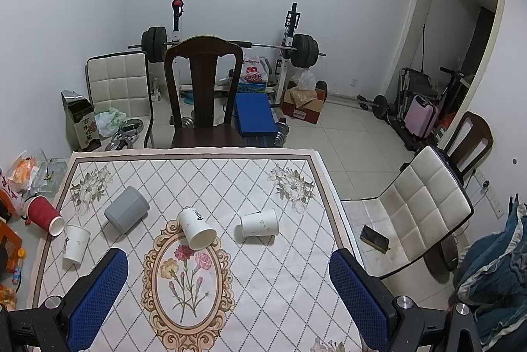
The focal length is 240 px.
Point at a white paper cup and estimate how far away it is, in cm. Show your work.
Position in the image: (201, 235)
Endpoints: (188, 207), (205, 246)
Span in the image = sqrt((205 - 188)**2 + (246 - 207)**2) = 43 px
True span ~ 10.5 cm
Depth = focal length * true span / span in the image = 240 * 10.5 / 43 = 58.6 cm
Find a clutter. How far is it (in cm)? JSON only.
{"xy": [81, 131], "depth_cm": 107.9}
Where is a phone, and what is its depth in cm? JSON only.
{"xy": [370, 235], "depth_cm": 96.1}
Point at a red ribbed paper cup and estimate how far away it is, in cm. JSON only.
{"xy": [40, 211], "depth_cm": 52.3}
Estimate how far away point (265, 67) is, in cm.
212.9
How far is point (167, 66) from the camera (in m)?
1.141
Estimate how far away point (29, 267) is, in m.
0.481
